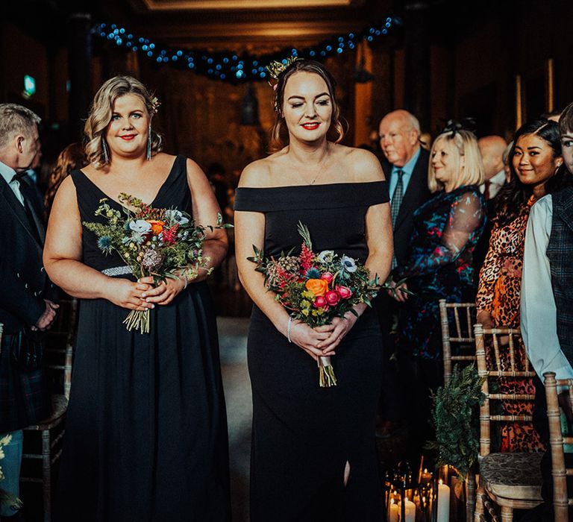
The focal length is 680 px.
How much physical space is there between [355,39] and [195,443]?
834 cm

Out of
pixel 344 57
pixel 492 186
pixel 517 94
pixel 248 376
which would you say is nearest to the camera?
pixel 492 186

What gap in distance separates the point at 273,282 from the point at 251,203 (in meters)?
0.32

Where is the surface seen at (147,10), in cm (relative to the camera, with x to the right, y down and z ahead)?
(-260, -469, 1264)

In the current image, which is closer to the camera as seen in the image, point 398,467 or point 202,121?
point 398,467

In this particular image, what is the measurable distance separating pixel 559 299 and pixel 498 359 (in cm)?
66

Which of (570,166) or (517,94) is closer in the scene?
(570,166)

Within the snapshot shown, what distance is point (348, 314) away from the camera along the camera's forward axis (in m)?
2.27

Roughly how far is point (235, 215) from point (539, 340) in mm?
1096

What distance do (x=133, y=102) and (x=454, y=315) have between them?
200 centimetres

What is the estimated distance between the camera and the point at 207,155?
1551 centimetres

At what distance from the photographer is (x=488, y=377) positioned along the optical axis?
2705mm

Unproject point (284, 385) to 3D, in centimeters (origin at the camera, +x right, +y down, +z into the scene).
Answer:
(-1, 43, 235)

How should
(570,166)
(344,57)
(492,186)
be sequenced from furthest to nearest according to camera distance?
(344,57) > (492,186) > (570,166)

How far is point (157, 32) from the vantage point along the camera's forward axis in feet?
45.7

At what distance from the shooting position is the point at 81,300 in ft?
8.73

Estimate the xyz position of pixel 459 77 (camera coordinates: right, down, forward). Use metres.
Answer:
(3.13, -3.32, 12.23)

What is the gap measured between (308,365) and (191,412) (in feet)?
1.90

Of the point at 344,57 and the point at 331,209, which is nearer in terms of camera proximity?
the point at 331,209

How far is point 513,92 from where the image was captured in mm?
9508

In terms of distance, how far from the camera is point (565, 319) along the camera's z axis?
2.12 m

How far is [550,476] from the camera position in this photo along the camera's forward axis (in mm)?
2020

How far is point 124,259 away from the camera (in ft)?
8.14
